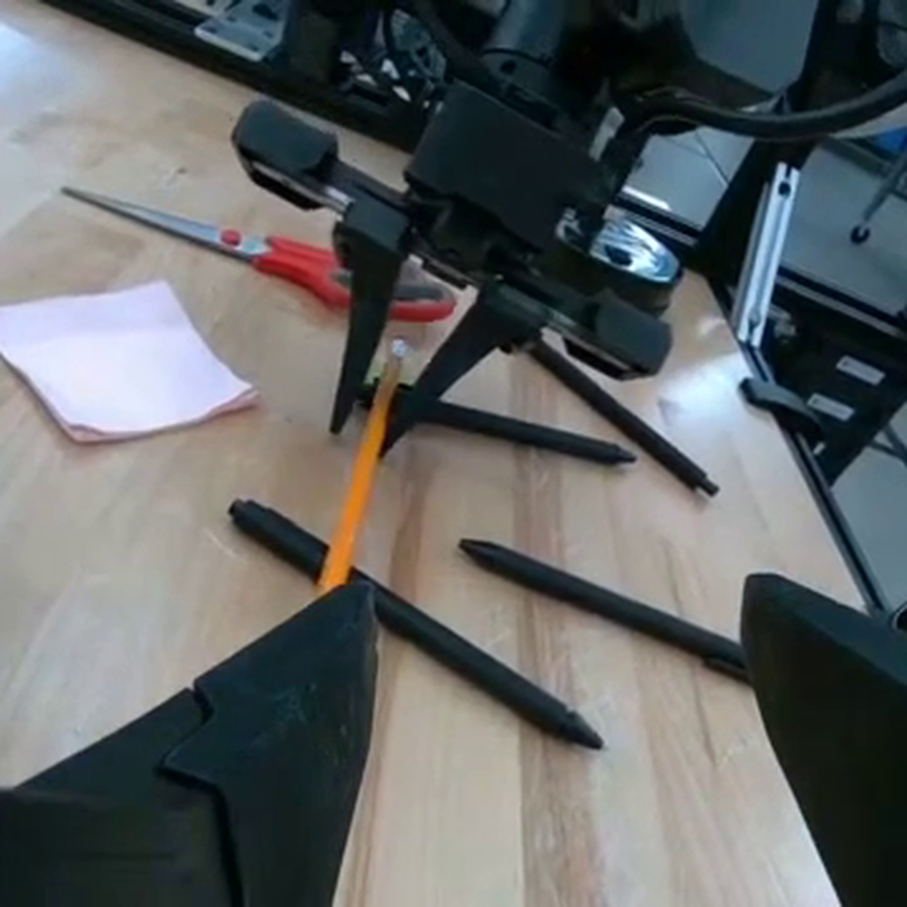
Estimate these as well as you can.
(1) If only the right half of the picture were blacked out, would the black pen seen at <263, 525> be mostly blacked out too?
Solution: No.
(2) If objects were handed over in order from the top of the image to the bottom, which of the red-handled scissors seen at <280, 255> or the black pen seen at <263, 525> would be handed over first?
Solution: The red-handled scissors.
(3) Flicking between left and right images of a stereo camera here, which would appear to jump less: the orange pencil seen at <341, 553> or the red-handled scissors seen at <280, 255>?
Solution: The red-handled scissors.
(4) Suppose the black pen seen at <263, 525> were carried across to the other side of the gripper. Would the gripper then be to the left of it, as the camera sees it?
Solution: Yes.
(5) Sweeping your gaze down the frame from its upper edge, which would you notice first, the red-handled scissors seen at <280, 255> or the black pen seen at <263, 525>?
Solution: The red-handled scissors.
